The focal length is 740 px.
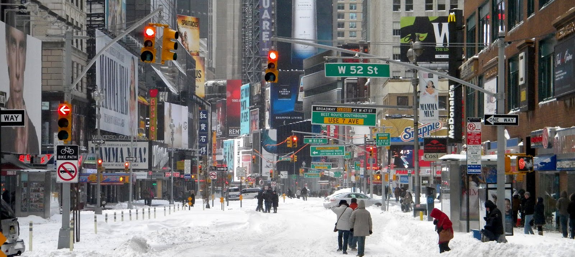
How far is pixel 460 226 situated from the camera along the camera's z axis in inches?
1057

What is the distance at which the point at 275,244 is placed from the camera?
2522cm

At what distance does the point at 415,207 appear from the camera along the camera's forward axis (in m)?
35.5

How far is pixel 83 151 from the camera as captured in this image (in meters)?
73.4

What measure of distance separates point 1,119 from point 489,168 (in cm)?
1639

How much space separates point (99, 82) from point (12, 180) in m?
31.4

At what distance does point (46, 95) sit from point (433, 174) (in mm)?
36356

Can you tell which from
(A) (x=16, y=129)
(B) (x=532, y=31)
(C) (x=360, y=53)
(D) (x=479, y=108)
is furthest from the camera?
(A) (x=16, y=129)

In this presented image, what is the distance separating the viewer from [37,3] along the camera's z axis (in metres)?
62.6

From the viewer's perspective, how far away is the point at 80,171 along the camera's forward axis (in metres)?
57.2

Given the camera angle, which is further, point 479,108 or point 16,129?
point 16,129

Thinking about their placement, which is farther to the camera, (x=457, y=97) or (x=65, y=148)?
(x=457, y=97)

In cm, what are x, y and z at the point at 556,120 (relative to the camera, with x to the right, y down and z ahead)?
(1054, -31, 2895)

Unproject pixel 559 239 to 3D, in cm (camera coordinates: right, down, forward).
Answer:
(832, 339, 2262)

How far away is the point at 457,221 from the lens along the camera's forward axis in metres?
26.9

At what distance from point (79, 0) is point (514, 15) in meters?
50.6

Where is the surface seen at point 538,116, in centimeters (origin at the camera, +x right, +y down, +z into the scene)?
(1060, -50, 3125)

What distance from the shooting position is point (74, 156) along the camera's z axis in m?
22.4

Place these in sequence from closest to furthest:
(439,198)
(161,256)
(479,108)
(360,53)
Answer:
(161,256)
(360,53)
(479,108)
(439,198)

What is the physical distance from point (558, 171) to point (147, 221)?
1859 cm

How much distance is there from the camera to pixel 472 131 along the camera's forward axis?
75.5 ft

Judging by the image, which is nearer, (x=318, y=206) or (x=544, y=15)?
(x=544, y=15)

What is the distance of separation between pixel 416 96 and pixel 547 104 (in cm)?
627
